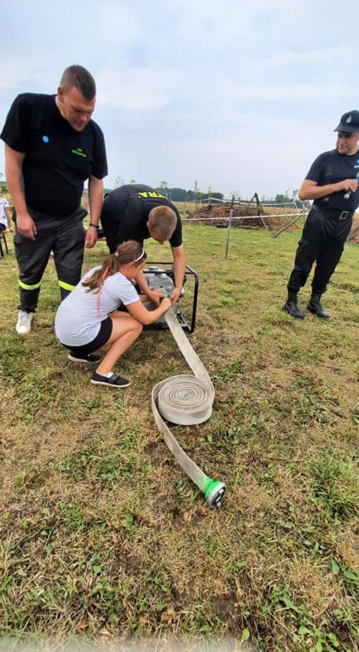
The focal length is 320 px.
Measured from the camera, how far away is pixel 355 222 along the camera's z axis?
15244 millimetres

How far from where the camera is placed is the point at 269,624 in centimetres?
116

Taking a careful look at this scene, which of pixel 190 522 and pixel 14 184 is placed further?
pixel 14 184

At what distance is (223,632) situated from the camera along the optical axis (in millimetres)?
1131

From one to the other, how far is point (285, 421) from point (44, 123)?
8.76 feet

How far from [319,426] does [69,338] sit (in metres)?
1.82

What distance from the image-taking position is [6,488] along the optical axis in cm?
157

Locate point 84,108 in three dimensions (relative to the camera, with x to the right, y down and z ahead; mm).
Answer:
(-628, -1436, 2097)

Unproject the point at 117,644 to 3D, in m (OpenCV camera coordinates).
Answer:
(-0.21, 1.09, 1.09)

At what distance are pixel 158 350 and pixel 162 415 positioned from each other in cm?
90

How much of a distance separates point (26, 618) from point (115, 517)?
17.4 inches

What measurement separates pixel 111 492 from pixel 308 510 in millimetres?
974

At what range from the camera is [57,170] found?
7.93 feet

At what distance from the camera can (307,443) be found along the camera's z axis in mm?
1985

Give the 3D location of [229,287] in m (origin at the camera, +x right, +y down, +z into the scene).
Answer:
(0.77, -0.60, 4.90)

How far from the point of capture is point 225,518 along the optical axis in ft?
4.92

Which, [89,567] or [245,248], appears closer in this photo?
[89,567]

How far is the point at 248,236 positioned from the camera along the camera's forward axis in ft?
40.6

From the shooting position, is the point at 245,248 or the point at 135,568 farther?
the point at 245,248

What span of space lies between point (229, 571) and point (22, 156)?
2775mm

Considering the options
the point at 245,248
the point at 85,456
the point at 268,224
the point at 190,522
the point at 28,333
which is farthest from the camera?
the point at 268,224

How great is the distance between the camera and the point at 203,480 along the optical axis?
1.56 m

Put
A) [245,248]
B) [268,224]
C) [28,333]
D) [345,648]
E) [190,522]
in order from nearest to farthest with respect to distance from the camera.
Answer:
[345,648] < [190,522] < [28,333] < [245,248] < [268,224]
